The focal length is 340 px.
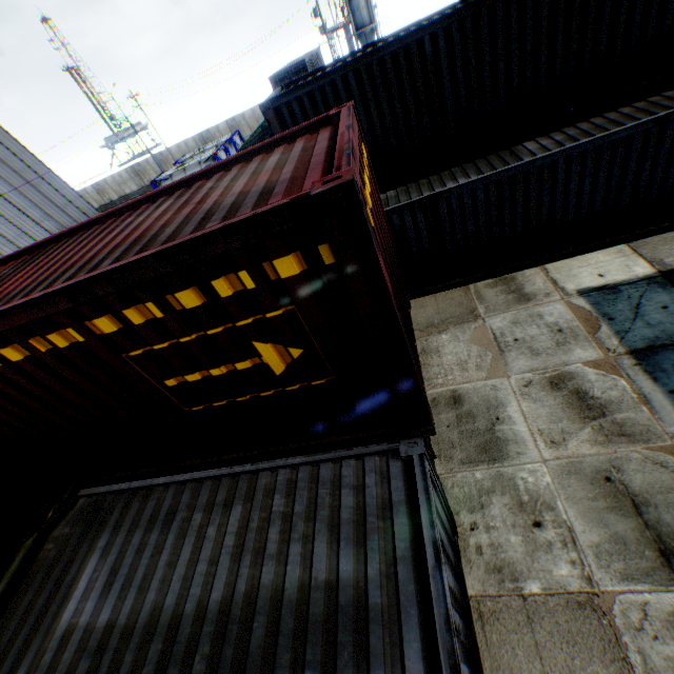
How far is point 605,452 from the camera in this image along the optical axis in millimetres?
5805

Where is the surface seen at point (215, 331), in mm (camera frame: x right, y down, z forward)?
(-1073, -51, 2973)

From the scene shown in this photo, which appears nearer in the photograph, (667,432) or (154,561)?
(154,561)

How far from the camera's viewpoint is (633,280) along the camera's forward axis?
26.4ft

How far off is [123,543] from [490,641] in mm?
5231

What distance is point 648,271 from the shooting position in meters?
8.09

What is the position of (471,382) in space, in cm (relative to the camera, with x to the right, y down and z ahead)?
(306, 105, 769)

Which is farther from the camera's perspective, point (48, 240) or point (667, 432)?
point (667, 432)

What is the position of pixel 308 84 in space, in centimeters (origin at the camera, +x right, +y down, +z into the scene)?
(-69, -603, 806)

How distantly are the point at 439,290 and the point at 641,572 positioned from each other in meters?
7.38

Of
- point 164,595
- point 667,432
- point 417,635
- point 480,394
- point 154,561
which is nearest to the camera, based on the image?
point 417,635

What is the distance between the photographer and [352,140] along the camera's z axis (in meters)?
2.72

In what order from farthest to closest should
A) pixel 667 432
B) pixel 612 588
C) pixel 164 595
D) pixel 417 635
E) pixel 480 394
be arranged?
pixel 480 394 → pixel 667 432 → pixel 612 588 → pixel 164 595 → pixel 417 635

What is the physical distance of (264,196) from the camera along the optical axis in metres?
2.90

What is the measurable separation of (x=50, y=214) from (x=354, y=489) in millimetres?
35686

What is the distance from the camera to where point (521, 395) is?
7.05 m

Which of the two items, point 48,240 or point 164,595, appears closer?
point 164,595

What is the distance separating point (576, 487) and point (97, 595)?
23.3 ft

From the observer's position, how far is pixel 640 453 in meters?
5.61

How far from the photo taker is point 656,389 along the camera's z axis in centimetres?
621

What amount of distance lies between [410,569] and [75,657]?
3.88m

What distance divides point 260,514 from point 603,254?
10346 mm

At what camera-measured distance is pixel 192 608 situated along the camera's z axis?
3643 millimetres
